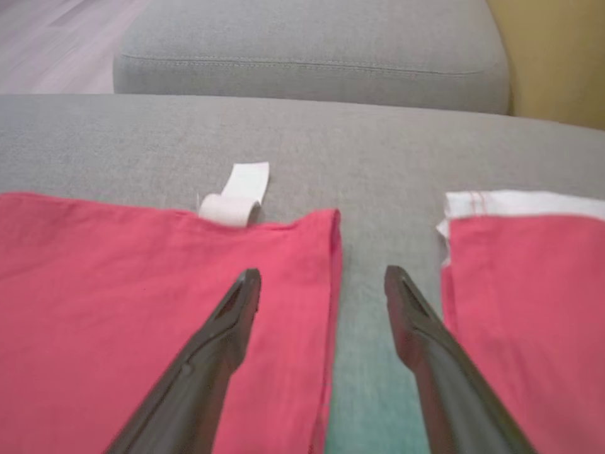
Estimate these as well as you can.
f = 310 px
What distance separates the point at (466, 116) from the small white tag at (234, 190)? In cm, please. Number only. 21.0
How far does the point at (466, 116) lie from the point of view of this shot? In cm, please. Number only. 26.8
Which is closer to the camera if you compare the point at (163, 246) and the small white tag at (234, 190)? point at (163, 246)
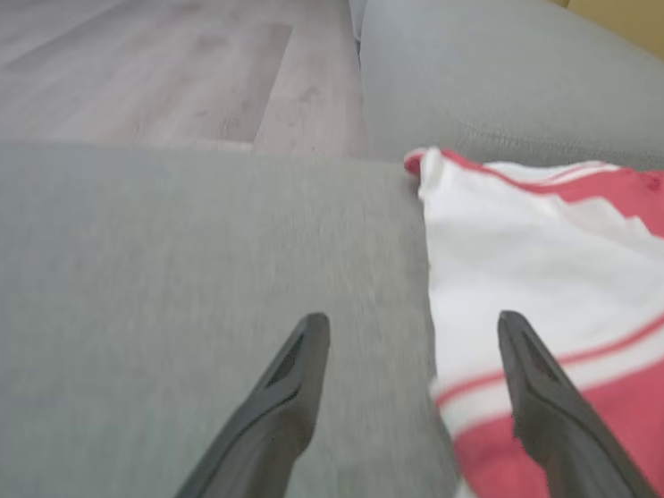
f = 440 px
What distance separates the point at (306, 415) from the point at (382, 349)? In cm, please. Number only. 6.4
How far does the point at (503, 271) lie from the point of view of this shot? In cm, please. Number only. 16.6
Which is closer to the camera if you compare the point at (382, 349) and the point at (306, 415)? point at (306, 415)
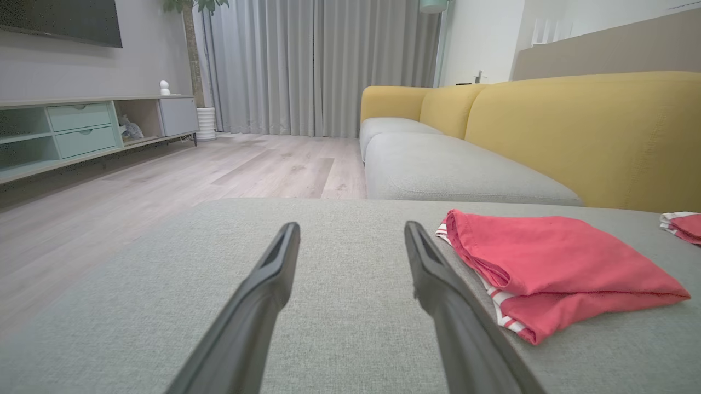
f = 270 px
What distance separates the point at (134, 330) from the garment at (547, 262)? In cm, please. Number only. 38.2
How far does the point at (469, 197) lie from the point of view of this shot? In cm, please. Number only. 69.2
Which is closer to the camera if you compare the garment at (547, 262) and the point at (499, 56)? garment at (547, 262)
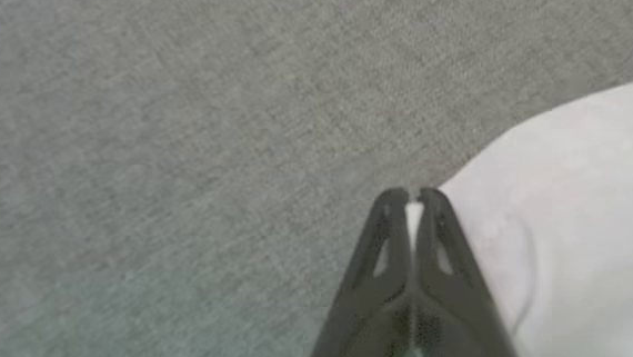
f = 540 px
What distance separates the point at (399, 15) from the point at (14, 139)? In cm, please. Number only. 8.3
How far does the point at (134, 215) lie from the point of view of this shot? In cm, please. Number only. 10.9
